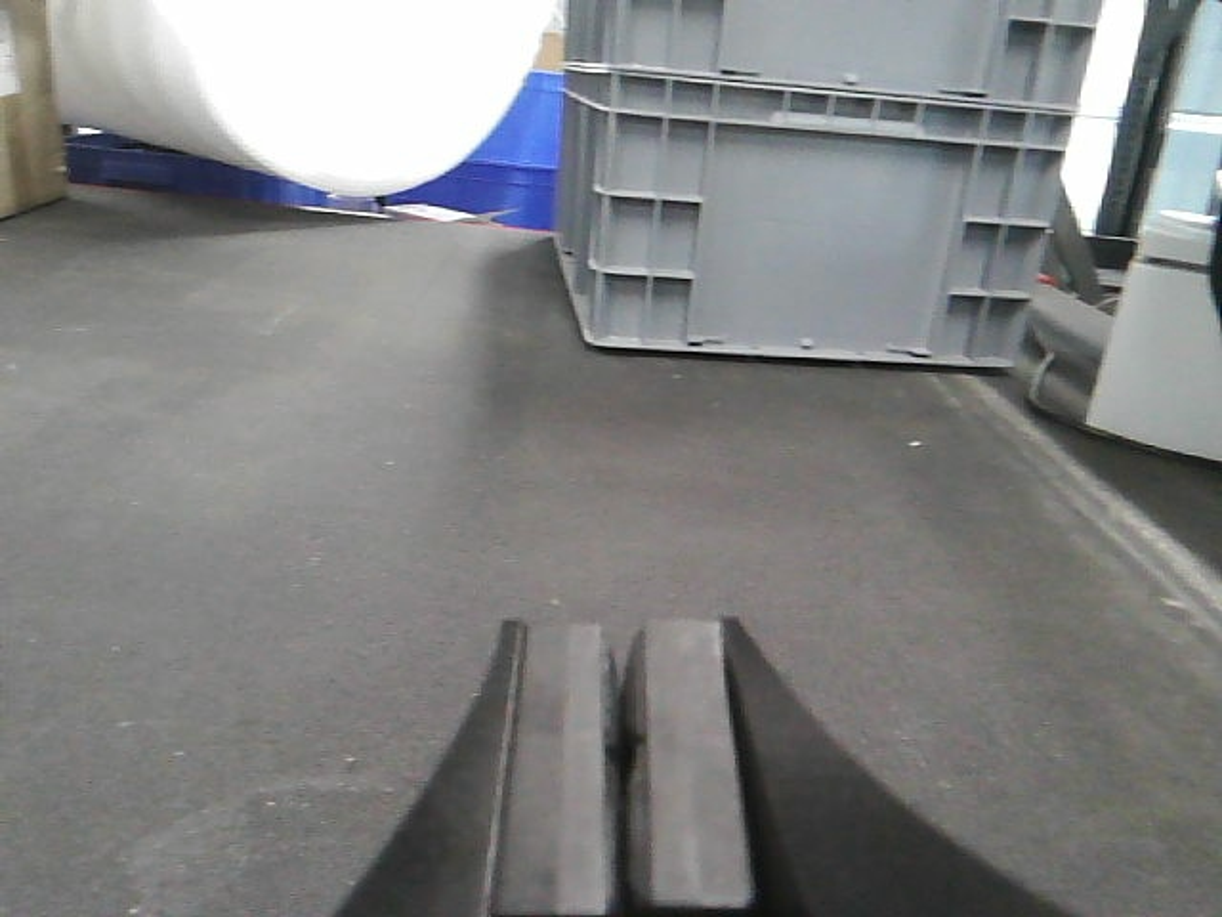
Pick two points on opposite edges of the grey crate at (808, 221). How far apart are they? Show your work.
Actual span: about 21.9 cm
Endpoints: (796, 355), (820, 91)
Span in pixels = sqrt((820 - 796)^2 + (355 - 91)^2) = 265 px
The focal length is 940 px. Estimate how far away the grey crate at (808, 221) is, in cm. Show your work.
Distance from the camera = focal length * actual span / span in pixels = 940 * 21.9 / 265 = 77.7 cm
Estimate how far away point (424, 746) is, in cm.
34.7
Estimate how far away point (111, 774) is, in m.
0.322
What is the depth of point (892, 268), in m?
0.817
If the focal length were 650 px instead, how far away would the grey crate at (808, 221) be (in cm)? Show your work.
Distance from the camera = focal length * actual span / span in pixels = 650 * 21.9 / 265 = 53.7 cm
